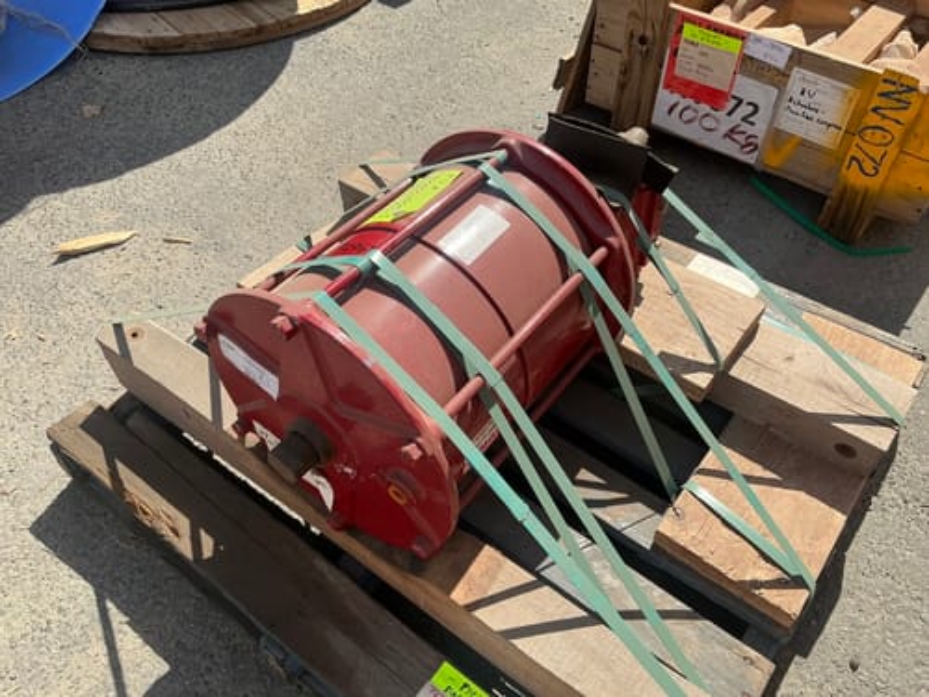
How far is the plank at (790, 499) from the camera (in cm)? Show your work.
Edges: (793, 446), (720, 588)
Actual span ~ 26.8 cm
Apparent span = sqrt((793 - 720)**2 + (588 - 446)**2) = 160 px
Focal length ~ 750 px
Distance = focal length * actual span / apparent span = 750 * 26.8 / 160 = 125.6 cm
